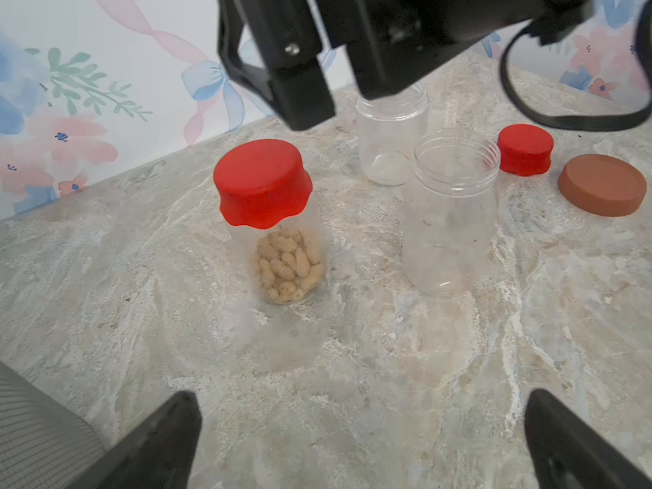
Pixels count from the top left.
**For a robot that picked up the red lid at pixel (x=263, y=182), which way would it carry it to reach the brown lid at pixel (x=601, y=184), left or right in the frame?
A: right
B: left**
A

**In this gripper camera view, is the red lid at pixel (x=263, y=182) too wide to fit between fingers that open to 4 inches?
A: No
B: Yes**
A

**Destination is the brown lid at pixel (x=601, y=184). Moving the red lid at pixel (x=263, y=182) there: closer to the camera or farther from the camera?
A: farther
B: closer**
A

